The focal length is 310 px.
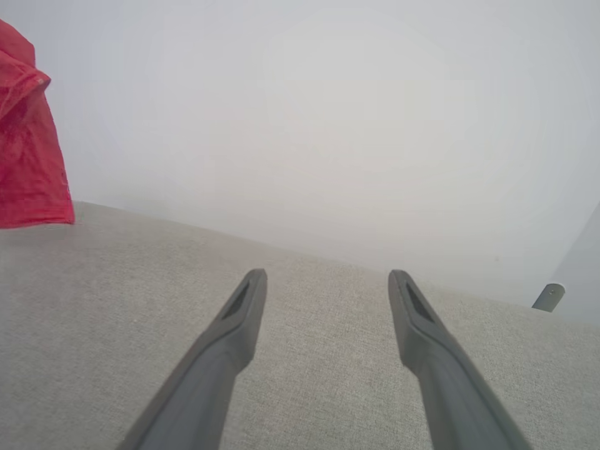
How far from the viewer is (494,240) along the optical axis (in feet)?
1.722

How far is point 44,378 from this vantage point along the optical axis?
0.266 meters

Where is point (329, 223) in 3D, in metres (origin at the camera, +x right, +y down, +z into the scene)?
(0.059, -0.003, 0.610)

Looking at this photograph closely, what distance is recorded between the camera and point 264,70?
498 mm

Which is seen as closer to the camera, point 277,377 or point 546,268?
point 277,377

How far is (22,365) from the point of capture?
276 millimetres

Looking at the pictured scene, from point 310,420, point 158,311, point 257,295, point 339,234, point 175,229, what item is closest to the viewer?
point 257,295

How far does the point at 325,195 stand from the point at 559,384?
0.425m

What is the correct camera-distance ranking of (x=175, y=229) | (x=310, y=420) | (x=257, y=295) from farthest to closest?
(x=175, y=229) → (x=310, y=420) → (x=257, y=295)

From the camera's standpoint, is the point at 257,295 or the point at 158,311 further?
the point at 158,311

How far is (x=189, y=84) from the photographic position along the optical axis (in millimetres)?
551

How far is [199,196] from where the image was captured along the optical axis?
0.674 metres

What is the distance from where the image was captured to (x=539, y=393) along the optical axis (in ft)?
0.896

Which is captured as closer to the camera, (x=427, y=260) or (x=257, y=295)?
(x=257, y=295)

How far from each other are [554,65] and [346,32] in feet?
0.924

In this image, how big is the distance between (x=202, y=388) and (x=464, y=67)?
49.1 cm

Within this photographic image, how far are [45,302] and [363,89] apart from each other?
1.590 feet

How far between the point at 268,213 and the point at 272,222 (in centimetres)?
2.0

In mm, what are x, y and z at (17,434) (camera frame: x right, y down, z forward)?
(-209, 155, 230)

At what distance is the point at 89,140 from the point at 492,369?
0.831 meters

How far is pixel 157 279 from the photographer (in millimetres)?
376

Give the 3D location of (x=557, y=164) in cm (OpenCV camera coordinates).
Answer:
(38.8, -9.1, 43.2)

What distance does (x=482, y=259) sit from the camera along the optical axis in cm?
54.9
